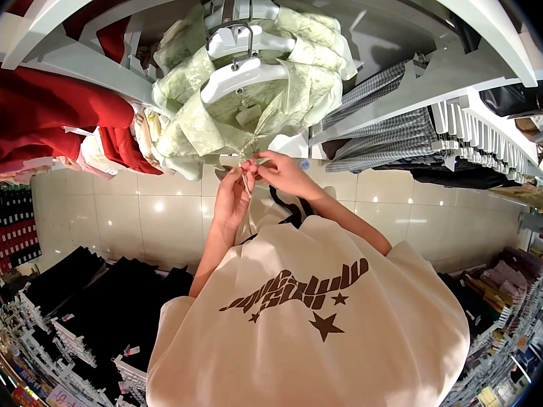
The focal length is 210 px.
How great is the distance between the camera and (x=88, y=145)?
21.84 inches

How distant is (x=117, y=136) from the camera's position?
499 millimetres

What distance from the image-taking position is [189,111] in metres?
0.286

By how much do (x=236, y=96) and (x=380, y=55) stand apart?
0.695 metres

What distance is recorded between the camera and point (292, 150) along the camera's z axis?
135.6 centimetres

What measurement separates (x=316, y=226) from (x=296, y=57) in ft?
1.038

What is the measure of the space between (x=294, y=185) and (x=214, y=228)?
0.196 m

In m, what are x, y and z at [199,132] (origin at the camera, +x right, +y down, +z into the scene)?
(-0.120, -0.121, 0.325)

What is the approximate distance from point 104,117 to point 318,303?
0.438 meters

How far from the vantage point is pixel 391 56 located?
58.7 centimetres

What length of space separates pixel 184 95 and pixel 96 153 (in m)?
0.563

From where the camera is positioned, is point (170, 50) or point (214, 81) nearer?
point (214, 81)

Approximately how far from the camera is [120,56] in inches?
9.04

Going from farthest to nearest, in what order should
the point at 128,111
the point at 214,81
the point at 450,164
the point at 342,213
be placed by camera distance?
the point at 450,164 > the point at 342,213 > the point at 128,111 > the point at 214,81

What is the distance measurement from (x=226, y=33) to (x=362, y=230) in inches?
16.92

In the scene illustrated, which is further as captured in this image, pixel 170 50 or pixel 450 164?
pixel 450 164

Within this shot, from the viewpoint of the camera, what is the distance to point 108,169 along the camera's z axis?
0.693 meters

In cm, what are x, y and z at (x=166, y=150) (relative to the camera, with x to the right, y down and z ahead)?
(-18.5, -9.5, 32.9)

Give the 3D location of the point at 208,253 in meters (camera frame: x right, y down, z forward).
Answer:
(-0.143, 0.114, 0.452)

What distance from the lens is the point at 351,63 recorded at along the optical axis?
1.356 feet

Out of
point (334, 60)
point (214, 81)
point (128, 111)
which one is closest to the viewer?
point (214, 81)

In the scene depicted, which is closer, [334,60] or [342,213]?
[334,60]

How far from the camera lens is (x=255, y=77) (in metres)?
0.271
